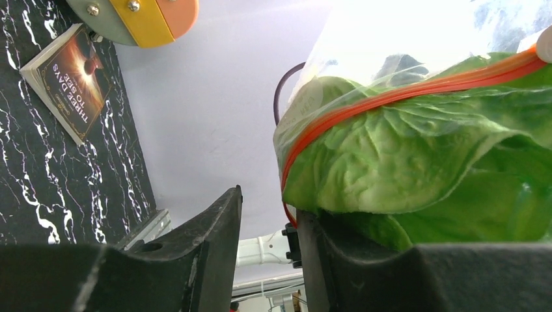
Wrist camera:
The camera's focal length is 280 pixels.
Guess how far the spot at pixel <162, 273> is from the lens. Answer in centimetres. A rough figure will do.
About 5 centimetres
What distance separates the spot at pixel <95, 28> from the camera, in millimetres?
About 564 millimetres
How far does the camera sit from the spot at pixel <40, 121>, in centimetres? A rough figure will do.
About 42 centimetres
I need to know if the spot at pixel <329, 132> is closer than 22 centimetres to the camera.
Yes
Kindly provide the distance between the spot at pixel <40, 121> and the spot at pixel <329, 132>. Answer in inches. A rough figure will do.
About 19 inches
